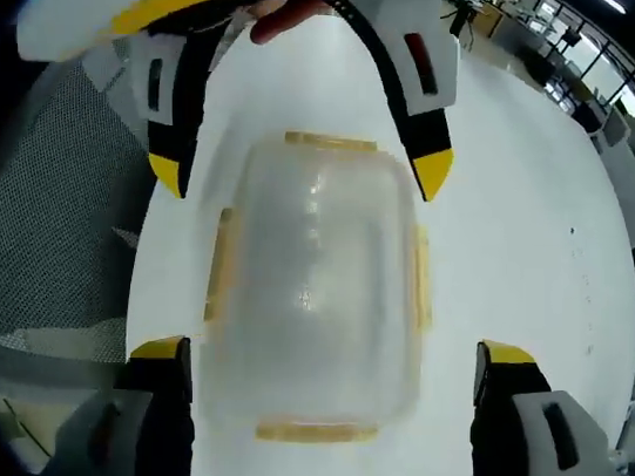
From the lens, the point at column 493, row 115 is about 0.318 meters away.
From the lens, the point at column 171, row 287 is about 0.184 meters away.
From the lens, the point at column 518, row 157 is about 0.287 meters away.
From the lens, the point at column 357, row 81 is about 0.295 meters away.
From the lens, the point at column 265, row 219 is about 0.212 meters away.
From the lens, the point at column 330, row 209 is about 0.220 meters away.
